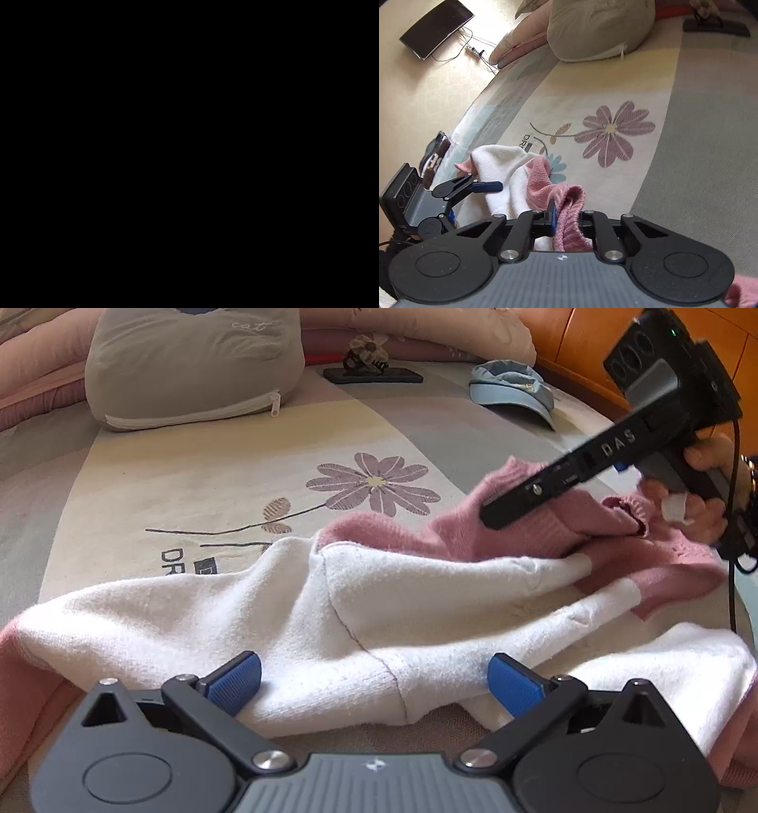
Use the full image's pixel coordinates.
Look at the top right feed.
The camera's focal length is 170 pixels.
The depth of the sweater @ (571, 209) is 14.0cm.
The distance between the camera and the spot at pixel (617, 24) comes out to 24.5cm.
The spot at pixel (456, 61) and the sweater @ (571, 209) are 193.5cm apart.
Relative to the camera, the spot at pixel (506, 137) is deeper than the spot at pixel (598, 71) by 8.4cm.
